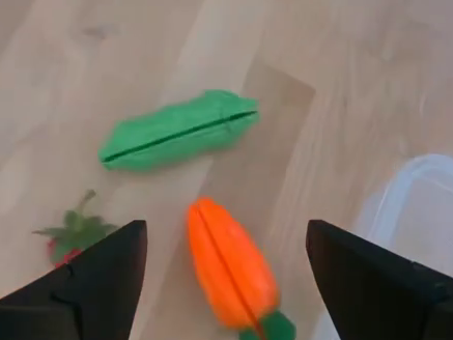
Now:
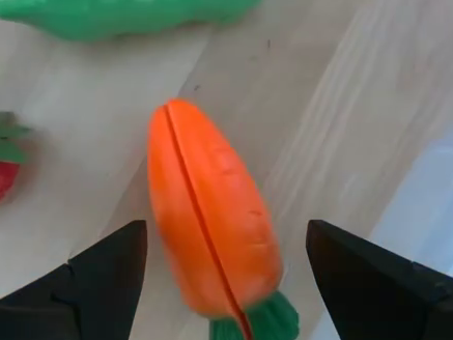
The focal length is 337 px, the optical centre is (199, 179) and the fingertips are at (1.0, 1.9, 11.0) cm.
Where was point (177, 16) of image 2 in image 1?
[196, 151]
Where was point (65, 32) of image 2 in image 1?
[138, 171]
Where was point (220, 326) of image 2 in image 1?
[244, 335]
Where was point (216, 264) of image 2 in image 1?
[238, 295]
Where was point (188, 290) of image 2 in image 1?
[219, 312]
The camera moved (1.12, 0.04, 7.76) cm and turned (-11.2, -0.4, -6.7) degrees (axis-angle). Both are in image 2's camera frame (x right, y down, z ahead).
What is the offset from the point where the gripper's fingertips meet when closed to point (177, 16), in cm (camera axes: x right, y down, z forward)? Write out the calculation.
Same point in image 1: (196, 151)
Lens distortion: small
Without the rotation = (196, 151) rotated by (11.2, 0.4, 6.7) degrees = (206, 83)
Parallax in y = 83 - 16 = 67 px
Pixels from centre = 83 - 179 = -96 px
Depth = (focal length * move down - pixels from centre * move ahead) / parallax = (337 * 0.04 - (-96) * 7.76) / 67 = (13.48 - (-744.96)) / 67 = 758.44 / 67 = 11.3 cm
Right of the camera = (x - centre x) * depth / focal length = (177 - 199) * 11.3 / 337 = -0.7 cm
Down from the camera = (y - centre y) * depth / focal length = (16 - 179) * 11.3 / 337 = -5.5 cm
From the fingertips = (right, down, depth) - fingertips = (-0.7, -5.5, 11.3) - (1.0, 1.9, 11.0) = (-1.7, -7.4, 0.3) cm
If I closed now, would that point be between the fingertips? no
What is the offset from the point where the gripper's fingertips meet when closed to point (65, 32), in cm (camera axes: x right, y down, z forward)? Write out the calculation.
Same point in image 1: (138, 171)
Lens distortion: small
Without the rotation = (138, 171) rotated by (11.2, 0.4, 6.7) degrees = (144, 97)
Parallax in x = 144 - 65 = 79 px
Pixels from centre = 144 - 199 = -55 px
Depth = (focal length * move right - pixels from centre * move ahead) / parallax = (337 * 1.12 - (-55) * 7.76) / 79 = (377.44 - (-426.8)) / 79 = 804.24 / 79 = 10.2 cm
Right of the camera = (x - centre x) * depth / focal length = (65 - 199) * 10.2 / 337 = -4.1 cm
Down from the camera = (y - centre y) * depth / focal length = (32 - 179) * 10.2 / 337 = -4.4 cm
From the fingertips = (right, down, depth) - fingertips = (-4.1, -4.4, 10.2) - (1.0, 1.9, 11.0) = (-5.1, -6.3, -0.8) cm
If I closed now, would that point be between the fingertips? no
